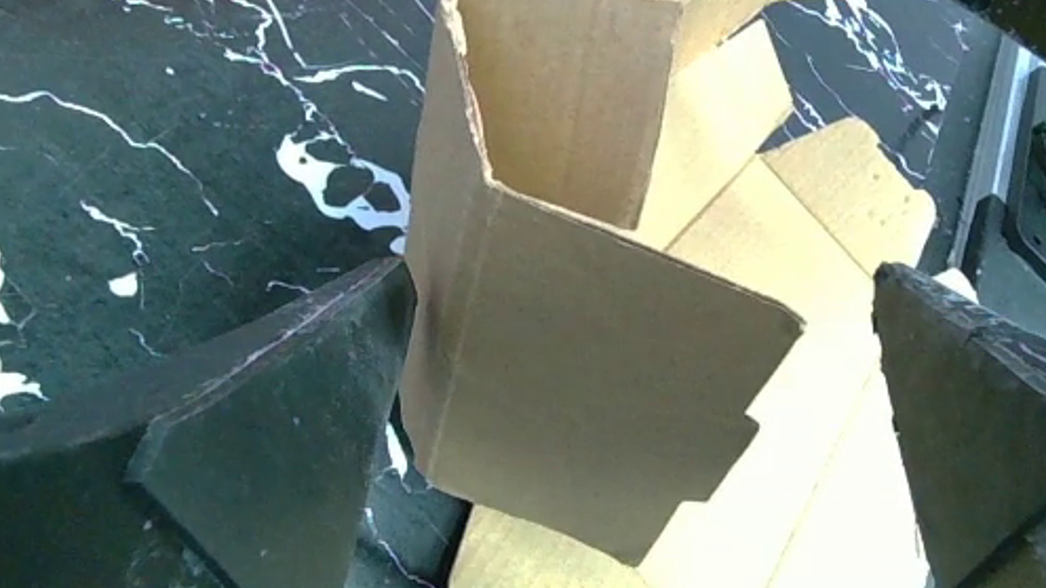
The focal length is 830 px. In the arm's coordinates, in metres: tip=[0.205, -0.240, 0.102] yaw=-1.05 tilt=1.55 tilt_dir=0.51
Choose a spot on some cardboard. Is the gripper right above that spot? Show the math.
Cardboard: pixel (604, 334)
Where the gripper would land: (445, 445)
Error right in the picture ≈ -0.008 m, ignoring height (the point only appears right of the landing spot because of the viewpoint)
Error up in the picture ≈ -0.015 m, ignoring height (the point only appears above the landing spot because of the viewpoint)
Picture right, in the arm's axes = (cos(yaw), sin(yaw)) = (cos(-1.05), sin(-1.05)) = (0.498, -0.867)
Picture up, in the arm's axes = (-sin(yaw), cos(yaw)) = (0.867, 0.498)
Move = error right × picture right + error up × picture up = -0.008 × (0.498, -0.867) + (-0.015) × (0.867, 0.498) = (-0.017, -0.001) m
Target = tip + move = (0.205, -0.240) + (-0.017, -0.001) = (0.188, -0.241) m
Length of the move = √((-0.017)² + (-0.001)²) = 0.017 m
Lined up (within 0.02 m)? 0.017 < 0.02, so yes
